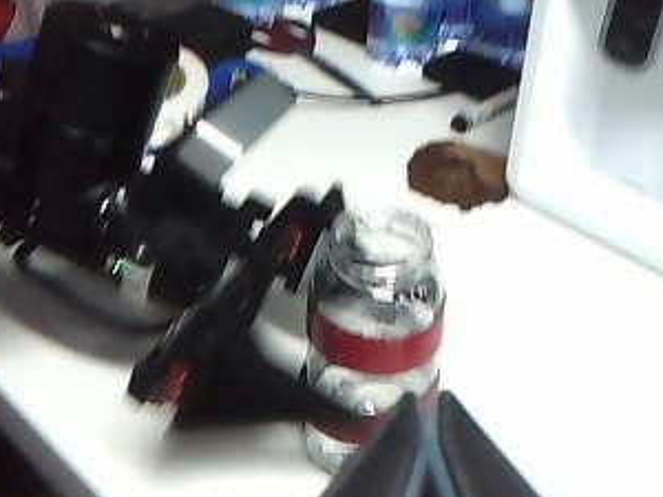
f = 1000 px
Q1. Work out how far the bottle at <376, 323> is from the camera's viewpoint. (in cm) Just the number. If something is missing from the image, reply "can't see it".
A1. 44.7

